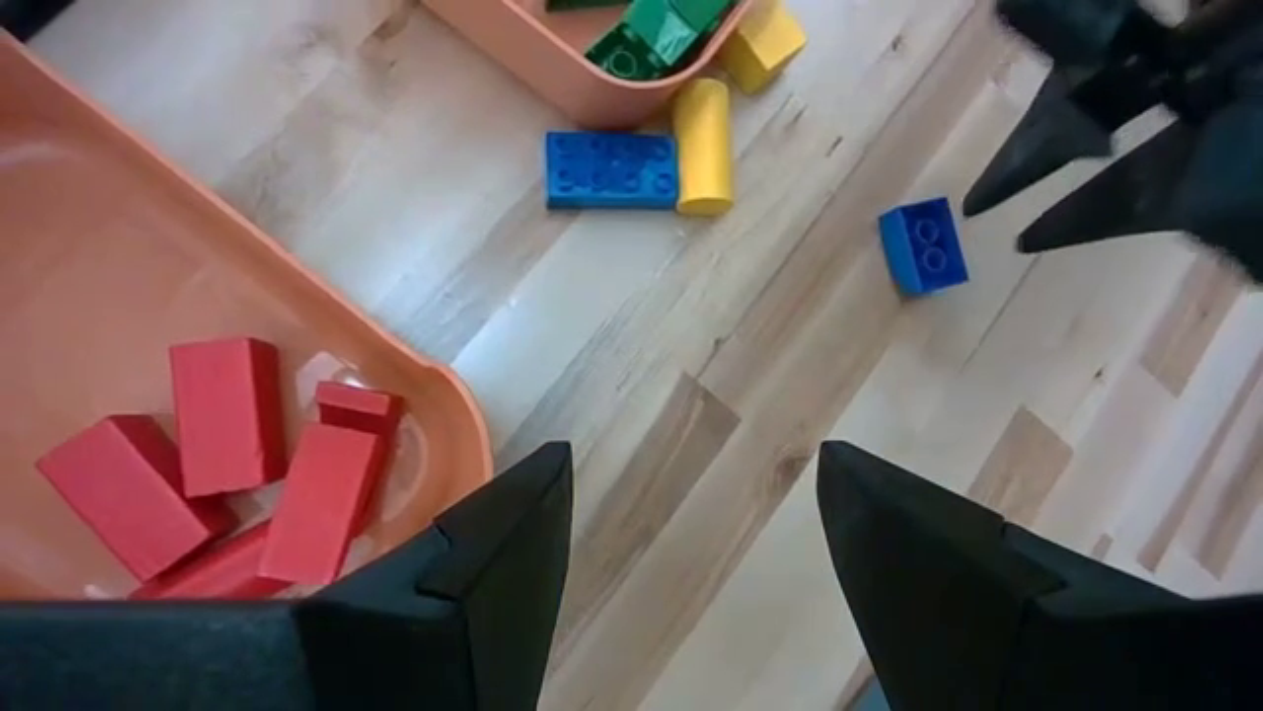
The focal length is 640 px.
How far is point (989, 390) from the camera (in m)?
0.367
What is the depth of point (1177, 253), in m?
0.404
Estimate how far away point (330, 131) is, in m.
0.299
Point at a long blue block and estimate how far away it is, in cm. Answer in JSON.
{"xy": [610, 168], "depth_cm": 30.7}
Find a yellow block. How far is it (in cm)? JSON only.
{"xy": [703, 145], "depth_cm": 31.2}
